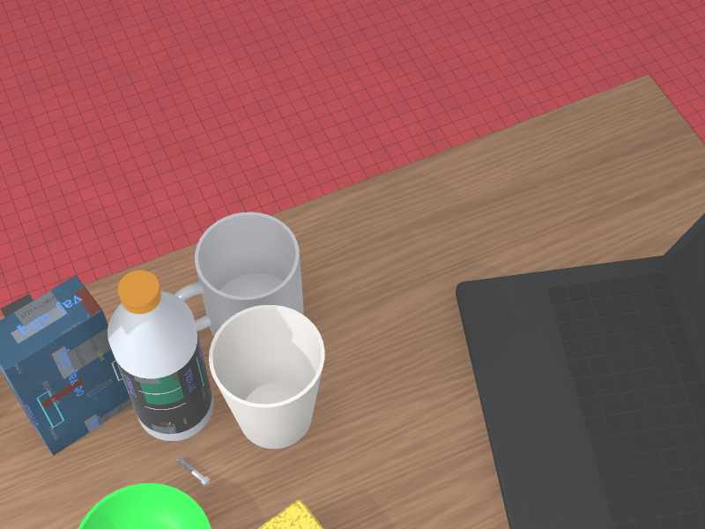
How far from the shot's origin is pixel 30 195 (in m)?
2.08

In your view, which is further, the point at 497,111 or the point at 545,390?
the point at 497,111

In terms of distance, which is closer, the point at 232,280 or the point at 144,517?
the point at 144,517

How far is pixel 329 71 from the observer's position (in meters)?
2.24

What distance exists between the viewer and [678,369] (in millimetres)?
1007

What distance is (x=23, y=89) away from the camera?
2215 mm

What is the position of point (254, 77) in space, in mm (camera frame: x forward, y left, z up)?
(2230, 192, 365)

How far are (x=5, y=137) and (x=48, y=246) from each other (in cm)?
26.9

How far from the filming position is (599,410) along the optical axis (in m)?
0.98

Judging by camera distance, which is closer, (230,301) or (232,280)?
(230,301)

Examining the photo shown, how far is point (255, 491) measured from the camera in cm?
96.1

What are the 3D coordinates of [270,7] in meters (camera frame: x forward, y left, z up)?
(2.329, 0.166, 0.523)

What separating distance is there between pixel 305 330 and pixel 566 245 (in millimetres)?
300

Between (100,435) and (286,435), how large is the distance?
0.17 metres

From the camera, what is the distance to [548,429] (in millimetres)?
977

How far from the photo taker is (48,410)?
0.92 meters

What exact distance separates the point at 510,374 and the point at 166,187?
1.21 metres
